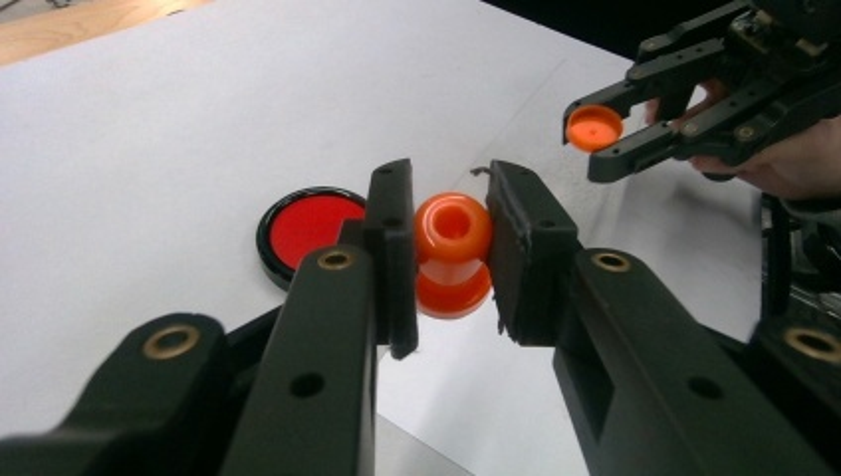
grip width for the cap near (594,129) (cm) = 2.7
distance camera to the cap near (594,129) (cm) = 21.8
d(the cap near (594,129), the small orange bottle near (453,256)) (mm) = 154
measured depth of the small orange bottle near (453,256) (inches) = 4.0
